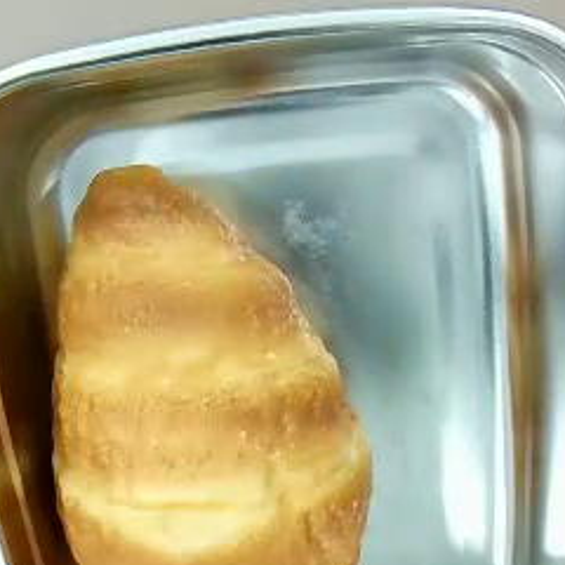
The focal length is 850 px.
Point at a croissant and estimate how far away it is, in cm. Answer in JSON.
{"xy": [208, 481], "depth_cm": 16.1}
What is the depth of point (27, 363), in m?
0.177
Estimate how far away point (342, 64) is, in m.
0.168
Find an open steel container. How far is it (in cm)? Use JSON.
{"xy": [559, 401], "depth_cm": 18.1}
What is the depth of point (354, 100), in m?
0.179
